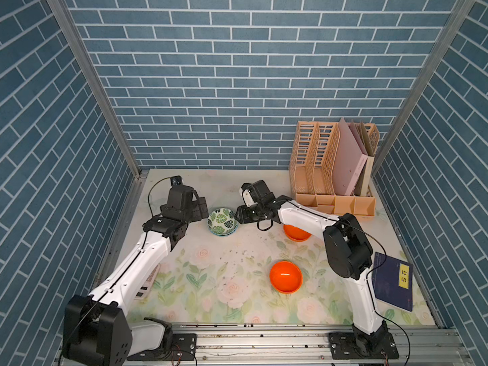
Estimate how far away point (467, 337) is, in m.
0.744
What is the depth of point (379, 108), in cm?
101.6
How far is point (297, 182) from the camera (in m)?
1.180
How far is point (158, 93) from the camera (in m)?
0.954
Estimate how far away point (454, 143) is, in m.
0.787
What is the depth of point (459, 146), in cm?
76.4
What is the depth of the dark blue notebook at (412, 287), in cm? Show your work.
Edge pixels: (412, 264), (412, 310)
Actual size ≈ 16.8 cm
Size in pixels = 310 − 264 = 46 px
Focal length ≈ 250 px
Distance = focal length × actual size / size in pixels = 250 × 16.8 / 46 = 91.3 cm
